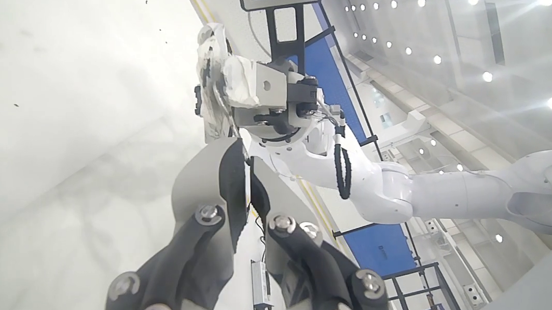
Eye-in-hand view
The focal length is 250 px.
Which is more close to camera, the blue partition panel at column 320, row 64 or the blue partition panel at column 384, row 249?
The blue partition panel at column 320, row 64
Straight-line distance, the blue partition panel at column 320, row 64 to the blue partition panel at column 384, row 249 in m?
About 2.890 metres
